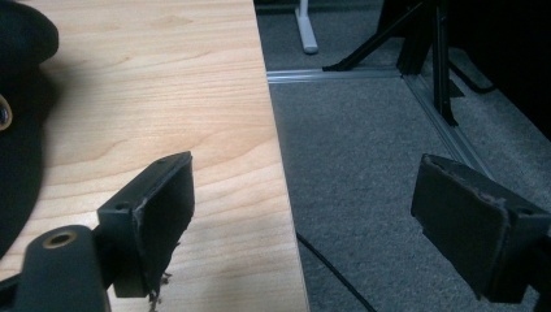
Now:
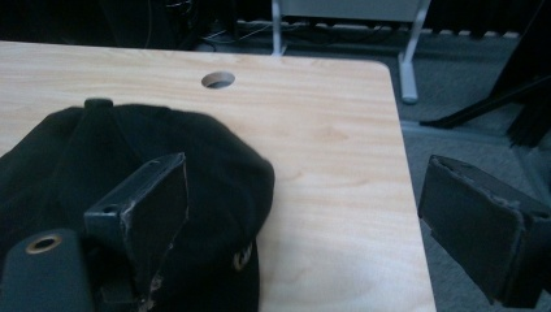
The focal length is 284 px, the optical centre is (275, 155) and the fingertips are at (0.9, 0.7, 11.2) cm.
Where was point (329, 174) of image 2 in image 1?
[165, 53]
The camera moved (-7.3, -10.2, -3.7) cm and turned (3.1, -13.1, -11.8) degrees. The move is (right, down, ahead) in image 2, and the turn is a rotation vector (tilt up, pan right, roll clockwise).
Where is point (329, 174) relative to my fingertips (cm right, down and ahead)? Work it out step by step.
In image 1: (165, 53)
Lens distortion: small
Without the rotation = (165, 53) rotated by (-3.1, 13.1, 11.8) degrees = (255, 62)
Shift in y = 62 - 174 = -112 px
Pixels from centre = 62 - 155 = -93 px
Depth = (focal length × move down - pixels from centre × move ahead) / shift = (284 × (-10.2) - (-93) × (-3.7)) / (-112) = (-2896.8 - 344.1) / (-112) = -3240.9 / (-112) = 28.9 cm
Right of the camera = (x - centre x) × depth / focal length = (329 - 275) × 28.9 / 284 = 5.5 cm
Down from the camera = (y - centre y) × depth / focal length = (174 - 155) × 28.9 / 284 = 1.9 cm
From the fingertips = (right, down, depth) - fingertips = (5.5, 1.9, 28.9) - (0.9, 0.7, 11.2) = (4.6, 1.2, 17.7) cm
Between the fingers? no
